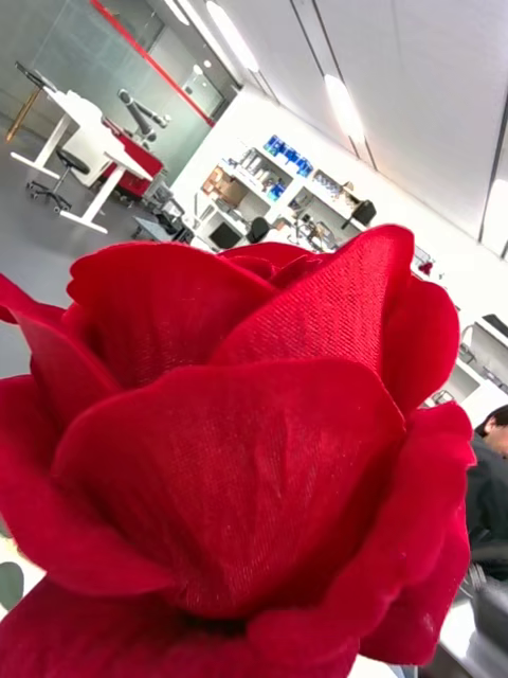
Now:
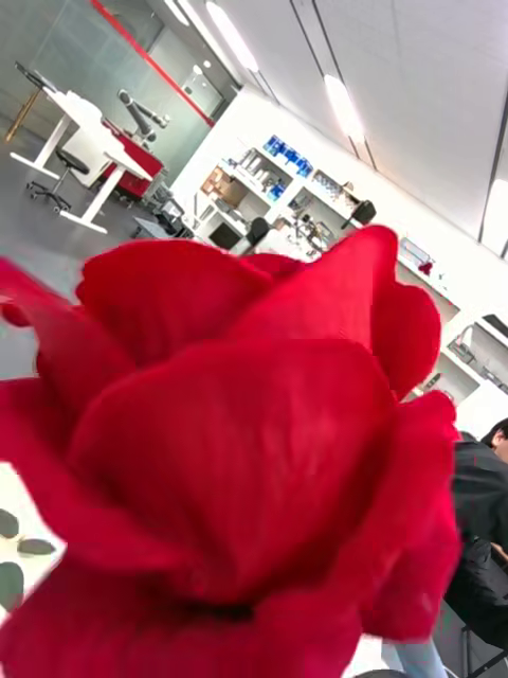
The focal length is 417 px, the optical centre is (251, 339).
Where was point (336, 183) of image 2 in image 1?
[336, 183]
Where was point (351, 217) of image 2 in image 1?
[352, 217]
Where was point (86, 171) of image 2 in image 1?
[86, 170]
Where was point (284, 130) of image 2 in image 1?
[284, 130]
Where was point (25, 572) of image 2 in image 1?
[25, 574]
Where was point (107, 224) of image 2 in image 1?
[107, 223]
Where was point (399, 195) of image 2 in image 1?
[399, 195]
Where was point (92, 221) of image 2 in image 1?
[92, 221]
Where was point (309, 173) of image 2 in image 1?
[309, 173]
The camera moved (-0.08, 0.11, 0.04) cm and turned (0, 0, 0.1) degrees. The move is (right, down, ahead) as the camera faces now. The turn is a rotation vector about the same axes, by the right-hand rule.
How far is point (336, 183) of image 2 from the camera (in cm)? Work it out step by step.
Same point in image 1: (336, 183)
Lens distortion: small
With the camera's turn undone = (336, 183) rotated by (0, 0, -0.1) degrees = (336, 183)
Parallax in x = 336 - 336 = 0 px, too small to triangulate
Estimated depth: about 533.4 cm
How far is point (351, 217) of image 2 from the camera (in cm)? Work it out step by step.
Same point in image 1: (352, 217)
Lens distortion: small
With the camera's turn undone = (352, 217) rotated by (0, 0, -0.1) degrees = (352, 217)
Parallax in x = 352 - 351 = 1 px, too small to triangulate
Estimated depth: about 527.5 cm
